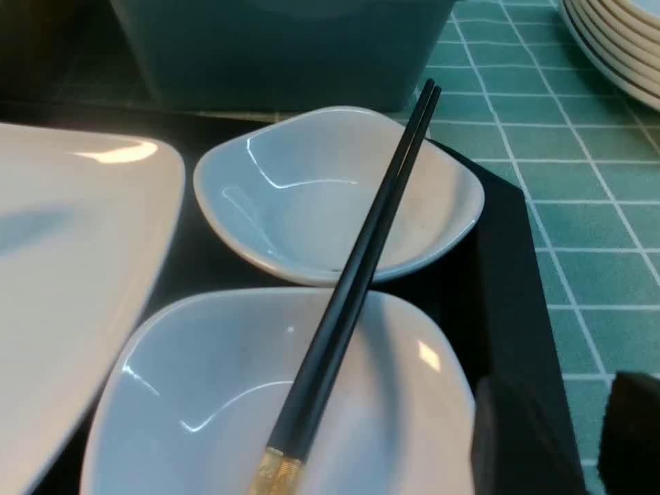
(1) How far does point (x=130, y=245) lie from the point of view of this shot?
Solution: 11.6 inches.
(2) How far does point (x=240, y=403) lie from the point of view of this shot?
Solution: 9.2 inches.
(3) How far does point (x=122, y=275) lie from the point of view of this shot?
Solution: 11.0 inches.
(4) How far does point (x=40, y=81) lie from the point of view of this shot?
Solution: 15.8 inches.
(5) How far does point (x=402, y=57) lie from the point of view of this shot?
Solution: 14.7 inches.
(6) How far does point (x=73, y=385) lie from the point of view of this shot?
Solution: 9.0 inches.
